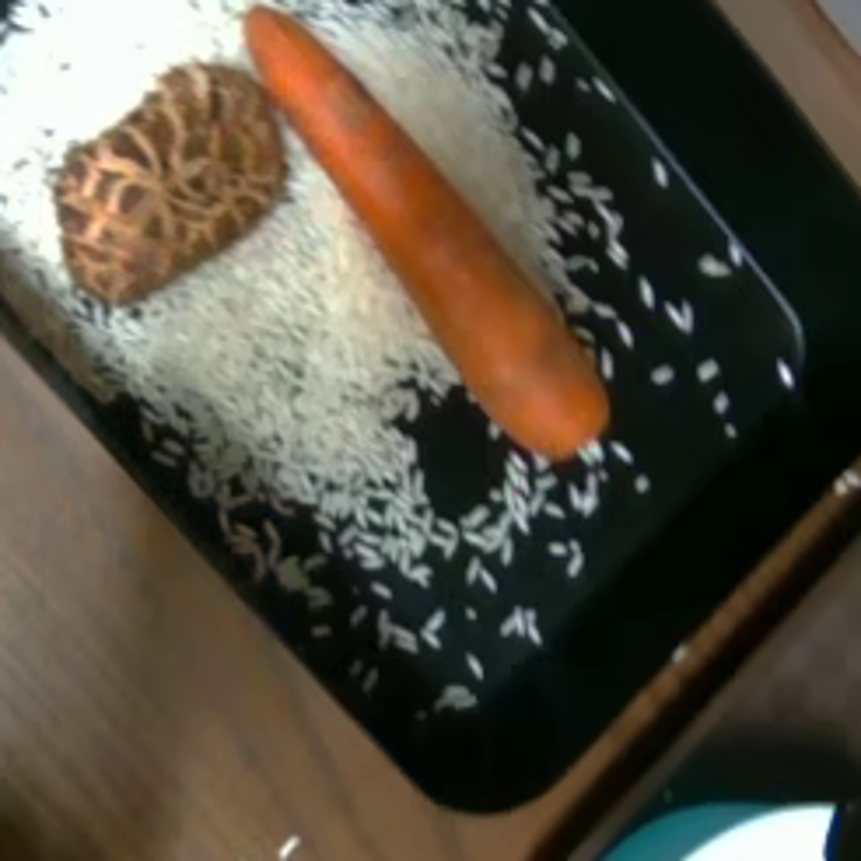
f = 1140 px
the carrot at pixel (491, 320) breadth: 2.3 centimetres
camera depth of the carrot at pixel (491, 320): 27.5 centimetres
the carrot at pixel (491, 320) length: 13.2 centimetres
